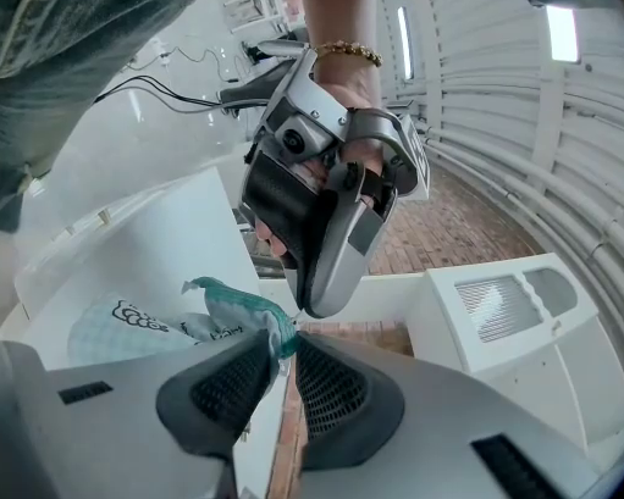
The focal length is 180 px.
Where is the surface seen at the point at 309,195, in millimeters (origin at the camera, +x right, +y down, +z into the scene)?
(-1, -32, 106)

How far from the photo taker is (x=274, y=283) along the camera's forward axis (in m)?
0.552

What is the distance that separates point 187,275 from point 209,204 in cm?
17.2

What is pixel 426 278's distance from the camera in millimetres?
474

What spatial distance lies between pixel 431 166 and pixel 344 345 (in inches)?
111.38

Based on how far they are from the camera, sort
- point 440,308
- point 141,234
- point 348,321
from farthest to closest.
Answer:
point 348,321 > point 440,308 > point 141,234

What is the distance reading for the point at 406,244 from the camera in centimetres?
106.7

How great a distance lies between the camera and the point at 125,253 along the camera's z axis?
17.5 cm

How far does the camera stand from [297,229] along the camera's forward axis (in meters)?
0.106

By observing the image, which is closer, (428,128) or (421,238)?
(421,238)

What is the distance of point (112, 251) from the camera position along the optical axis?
157 millimetres

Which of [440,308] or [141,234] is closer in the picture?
[141,234]

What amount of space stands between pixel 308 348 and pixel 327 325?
27.49 inches

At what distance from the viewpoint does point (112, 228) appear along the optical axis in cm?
15.9

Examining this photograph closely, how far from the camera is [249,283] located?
1.771 ft

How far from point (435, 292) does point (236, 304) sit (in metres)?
0.491

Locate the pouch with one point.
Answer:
(141, 325)

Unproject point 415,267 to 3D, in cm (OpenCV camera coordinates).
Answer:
(54.3, 9.6, 91.8)
